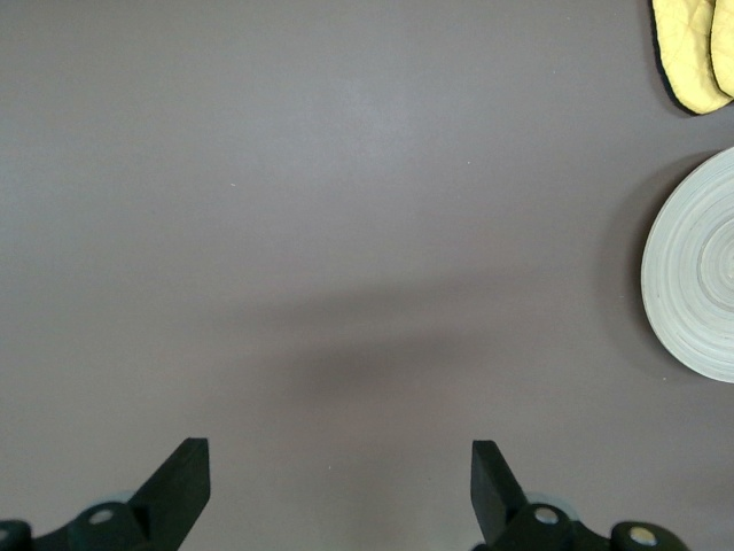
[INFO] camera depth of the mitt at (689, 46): 48.5 centimeters
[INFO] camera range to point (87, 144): 51.7 centimeters
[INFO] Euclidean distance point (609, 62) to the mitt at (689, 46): 7.9 centimeters
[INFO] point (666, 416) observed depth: 58.8 centimeters
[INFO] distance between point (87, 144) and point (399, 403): 49.3 centimeters
